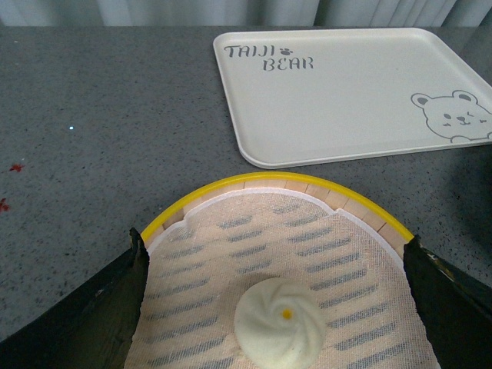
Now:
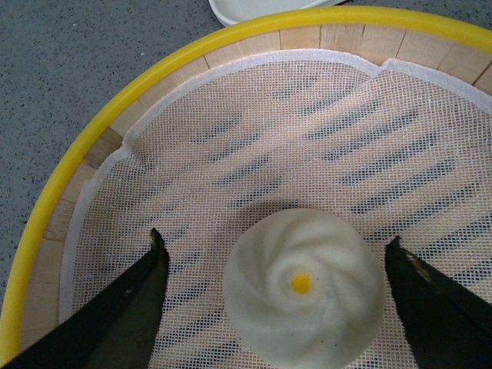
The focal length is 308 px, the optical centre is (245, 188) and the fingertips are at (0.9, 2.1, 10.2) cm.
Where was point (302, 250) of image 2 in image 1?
[289, 297]
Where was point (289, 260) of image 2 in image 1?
[281, 301]
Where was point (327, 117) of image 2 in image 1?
[302, 230]
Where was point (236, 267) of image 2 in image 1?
[249, 304]
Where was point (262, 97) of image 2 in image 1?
[267, 210]
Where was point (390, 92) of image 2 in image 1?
[337, 225]
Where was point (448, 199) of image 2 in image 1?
[361, 290]
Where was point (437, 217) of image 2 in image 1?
[355, 300]
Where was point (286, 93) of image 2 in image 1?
[281, 211]
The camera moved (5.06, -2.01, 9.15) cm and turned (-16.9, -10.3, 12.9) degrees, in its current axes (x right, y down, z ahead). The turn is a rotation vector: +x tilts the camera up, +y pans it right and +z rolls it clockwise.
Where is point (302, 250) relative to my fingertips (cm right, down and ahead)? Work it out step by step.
Match in image 1: (289, 297)
Lens distortion: small
With the camera's turn undone = (289, 297) rotated by (16.9, 10.3, -12.9) degrees = (357, 187)
Parallax in y = 187 - 250 = -63 px
Pixels from centre = 187 - 188 = -1 px
Depth = (focal length * move down - pixels from centre * move ahead) / parallax = (308 * (-2.01) - (-1) * 9.15) / (-63) = (-619.08 - (-9.15)) / (-63) = -609.93 / (-63) = 9.7 cm
Right of the camera = (x - centre x) * depth / focal length = (302 - 245) * 9.7 / 308 = 1.8 cm
Down from the camera = (y - centre y) * depth / focal length = (250 - 188) * 9.7 / 308 = 2.0 cm
Offset = (right, down, depth) - fingertips = (1.8, 2.0, 9.7) - (0.9, 2.1, 10.2) = (0.9, -0.1, -0.5) cm
Would the fingertips close on that exact spot? yes
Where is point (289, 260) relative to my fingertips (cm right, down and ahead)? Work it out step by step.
Match in image 1: (281, 301)
Lens distortion: small
With the camera's turn undone = (281, 301) rotated by (16.9, 10.3, -12.9) degrees = (349, 192)
Parallax in y = 192 - 260 = -68 px
Pixels from centre = 192 - 188 = 4 px
Depth = (focal length * move down - pixels from centre * move ahead) / parallax = (308 * (-2.01) - 4 * 9.15) / (-68) = (-619.08 - 36.6) / (-68) = -655.68 / (-68) = 9.6 cm
Right of the camera = (x - centre x) * depth / focal length = (289 - 245) * 9.6 / 308 = 1.4 cm
Down from the camera = (y - centre y) * depth / focal length = (260 - 188) * 9.6 / 308 = 2.2 cm
Offset = (right, down, depth) - fingertips = (1.4, 2.2, 9.6) - (0.9, 2.1, 10.2) = (0.5, 0.1, -0.6) cm
Would the fingertips close on that exact spot? yes
